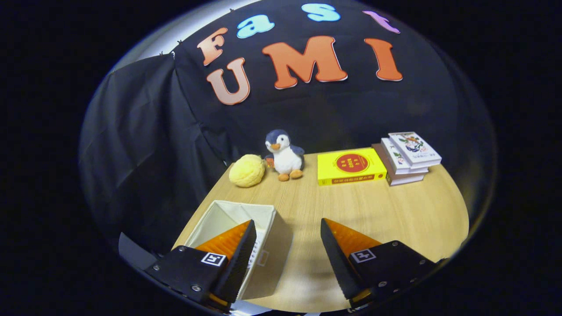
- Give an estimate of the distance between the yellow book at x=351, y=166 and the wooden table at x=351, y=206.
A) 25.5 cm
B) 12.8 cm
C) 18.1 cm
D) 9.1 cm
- C) 18.1 cm
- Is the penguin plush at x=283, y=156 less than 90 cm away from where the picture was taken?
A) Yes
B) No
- A) Yes
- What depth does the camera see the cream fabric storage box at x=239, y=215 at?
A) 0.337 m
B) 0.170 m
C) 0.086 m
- A) 0.337 m
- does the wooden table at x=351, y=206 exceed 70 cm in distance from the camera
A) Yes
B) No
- B) No
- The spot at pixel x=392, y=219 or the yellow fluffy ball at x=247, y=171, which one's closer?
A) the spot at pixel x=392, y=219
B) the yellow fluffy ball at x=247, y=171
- A) the spot at pixel x=392, y=219
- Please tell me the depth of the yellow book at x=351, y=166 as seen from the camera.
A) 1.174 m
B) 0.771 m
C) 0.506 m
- C) 0.506 m
